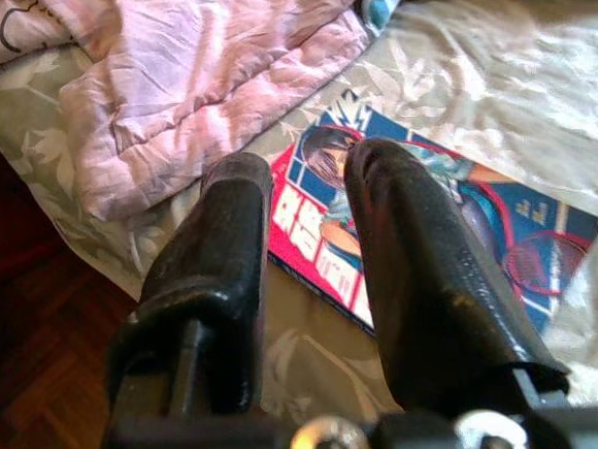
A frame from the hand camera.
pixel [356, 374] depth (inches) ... 9.9
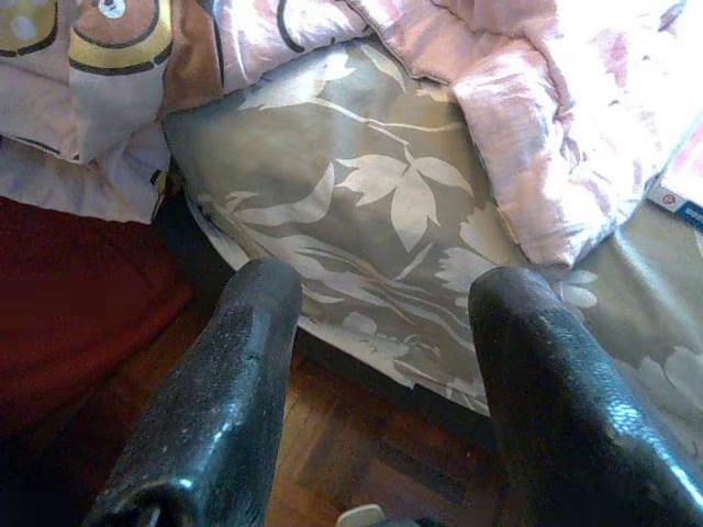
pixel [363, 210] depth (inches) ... 11.2
